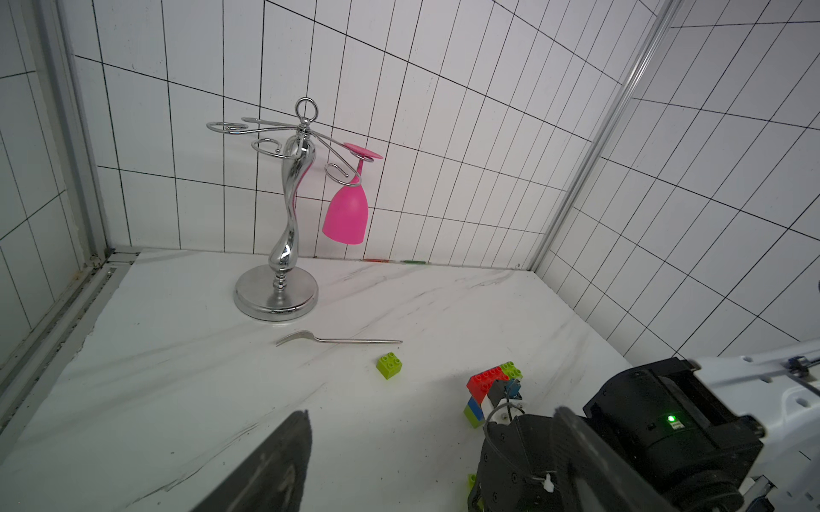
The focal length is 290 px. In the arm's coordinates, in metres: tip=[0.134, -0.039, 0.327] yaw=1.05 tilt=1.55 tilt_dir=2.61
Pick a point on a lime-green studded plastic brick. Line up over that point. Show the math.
Lime-green studded plastic brick: pixel (388, 365)
Spot straight below the gripper: below the picture
Gap right in the picture ≈ 0.039 m
Gap up in the picture ≈ 0.289 m
Picture right, in the arm's axes = (cos(yaw), sin(yaw)) = (cos(1.05), sin(1.05)) = (0.498, 0.867)
Picture up, in the arm's axes = (-sin(yaw), cos(yaw)) = (-0.867, 0.498)
Move = gap right · picture right + gap up · picture up = 0.039 · (0.498, 0.867) + 0.289 · (-0.867, 0.498) = (-0.231, 0.178) m
Goal = tip + move = (0.134, -0.039) + (-0.231, 0.178) = (-0.097, 0.139) m
Length of the move = √((-0.231)² + 0.178²) = 0.292 m
Lined up before moving (within 0.02 m)? 0.292 ≥ 0.02, so no
